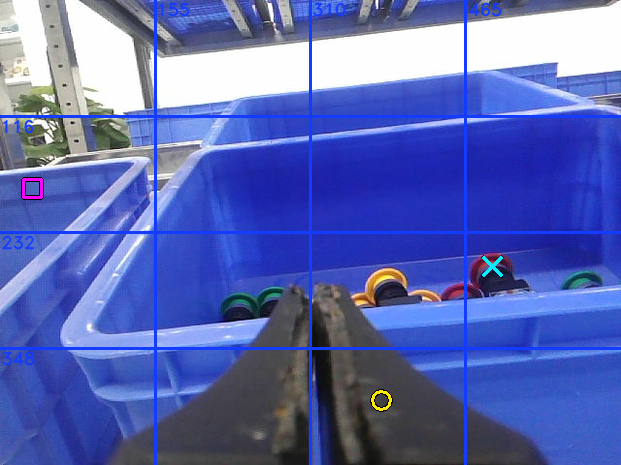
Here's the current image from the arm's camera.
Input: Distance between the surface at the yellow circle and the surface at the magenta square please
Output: 52.8 cm
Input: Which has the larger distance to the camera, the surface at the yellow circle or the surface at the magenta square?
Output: the surface at the magenta square
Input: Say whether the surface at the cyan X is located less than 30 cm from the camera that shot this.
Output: nope
